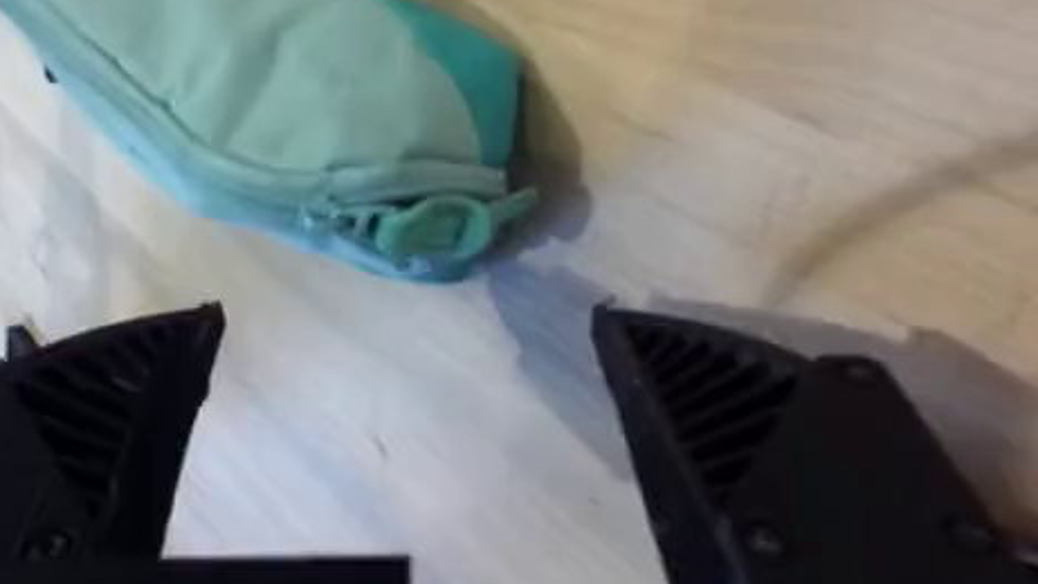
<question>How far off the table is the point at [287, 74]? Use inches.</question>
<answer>2.6</answer>
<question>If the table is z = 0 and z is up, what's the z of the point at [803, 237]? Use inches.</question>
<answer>0.0</answer>
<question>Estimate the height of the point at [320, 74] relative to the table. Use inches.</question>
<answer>2.3</answer>
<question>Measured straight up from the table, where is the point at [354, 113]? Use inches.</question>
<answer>2.4</answer>
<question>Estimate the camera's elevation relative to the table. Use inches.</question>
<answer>7.7</answer>
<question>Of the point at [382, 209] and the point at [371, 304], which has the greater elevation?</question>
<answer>point at [382, 209]</answer>
